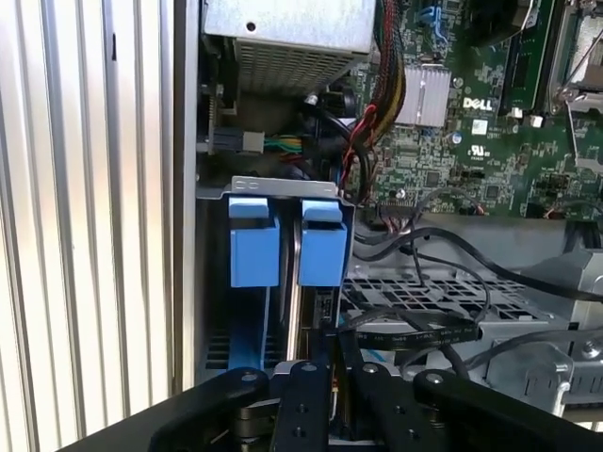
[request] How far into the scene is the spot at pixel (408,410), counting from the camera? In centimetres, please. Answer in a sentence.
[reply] The camera is separated from the spot at pixel (408,410) by 8.5 cm.
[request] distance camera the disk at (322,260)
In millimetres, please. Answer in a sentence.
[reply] From where the picture was taken, the disk at (322,260) is about 164 mm away.
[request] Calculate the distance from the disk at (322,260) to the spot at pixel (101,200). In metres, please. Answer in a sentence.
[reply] The disk at (322,260) and the spot at pixel (101,200) are 0.217 m apart.
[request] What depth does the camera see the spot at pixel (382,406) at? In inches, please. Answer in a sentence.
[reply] From where the picture was taken, the spot at pixel (382,406) is about 3.4 in away.
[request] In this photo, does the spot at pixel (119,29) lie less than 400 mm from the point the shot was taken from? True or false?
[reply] true
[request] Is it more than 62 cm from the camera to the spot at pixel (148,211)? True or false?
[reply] false
